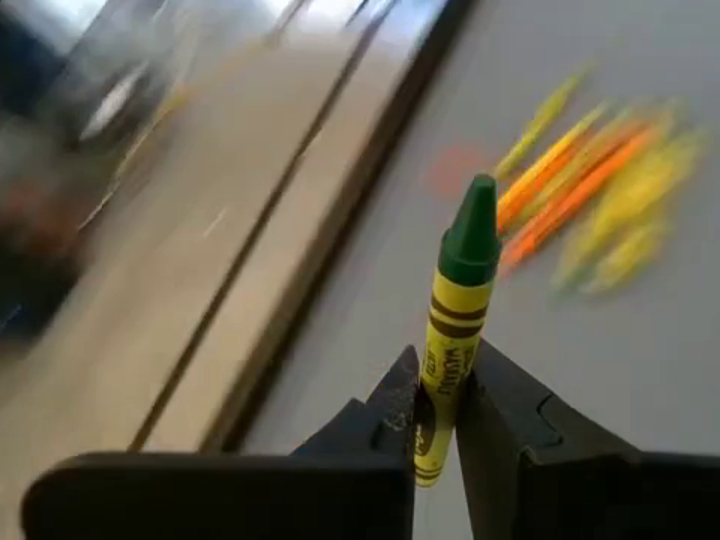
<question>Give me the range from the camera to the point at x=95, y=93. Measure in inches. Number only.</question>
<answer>129.3</answer>
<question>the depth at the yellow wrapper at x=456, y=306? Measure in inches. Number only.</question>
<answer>3.0</answer>
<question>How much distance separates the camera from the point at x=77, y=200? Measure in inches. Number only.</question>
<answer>109.5</answer>
